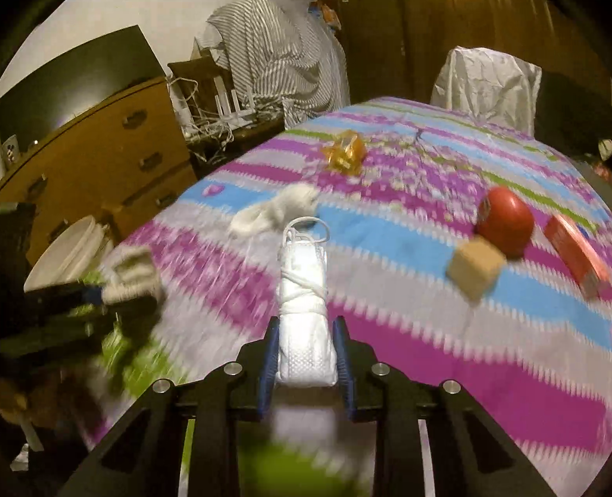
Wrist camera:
Of the two, the spot at 369,367 and the spot at 213,363, the one nearest the camera is the spot at 369,367.
The spot at 284,399 appears at a camera distance of 4.7 inches.
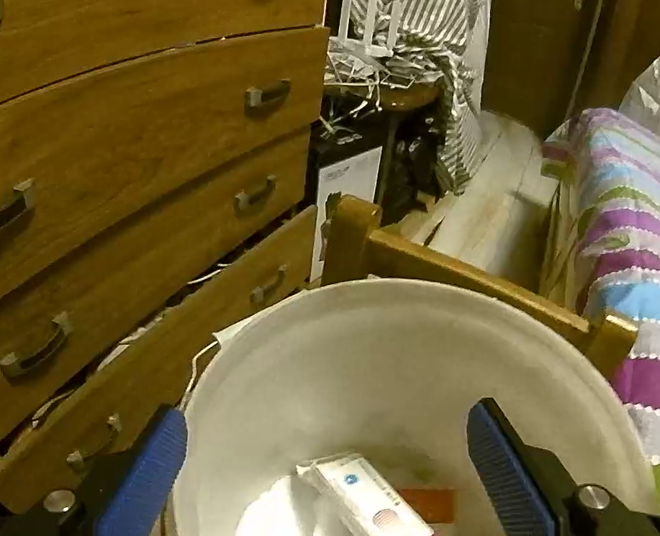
Of the two, the spot at 653,130 and the spot at 511,160, the one nearest the camera is the spot at 653,130.
The spot at 564,444 appears at a camera distance of 9.1 inches.
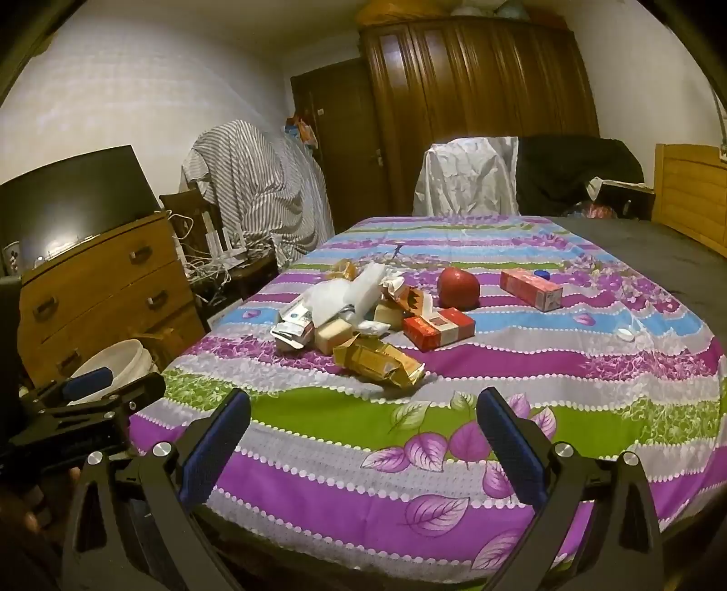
Of the two, the spot at 554,188 and the spot at 275,329, the one nearest the camera is the spot at 275,329.
The spot at 196,380 appears at a camera distance of 13.2 inches.
